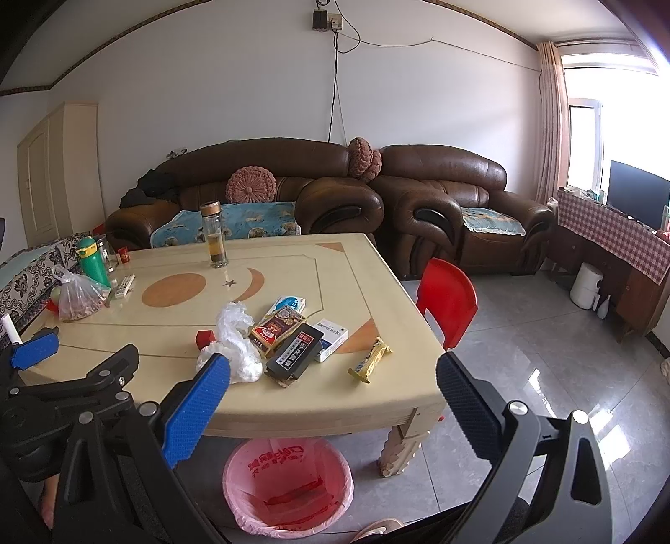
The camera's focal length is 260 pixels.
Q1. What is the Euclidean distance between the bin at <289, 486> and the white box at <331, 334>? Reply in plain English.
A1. Estimated: 0.48 m.

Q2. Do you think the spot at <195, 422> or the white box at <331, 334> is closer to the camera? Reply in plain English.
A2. The spot at <195, 422> is closer to the camera.

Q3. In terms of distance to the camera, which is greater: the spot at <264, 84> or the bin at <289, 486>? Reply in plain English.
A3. The spot at <264, 84> is further away.

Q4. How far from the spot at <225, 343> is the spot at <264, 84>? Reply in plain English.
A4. Just about 2.20 m.

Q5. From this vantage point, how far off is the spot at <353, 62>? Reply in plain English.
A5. Maybe 1.62 m.

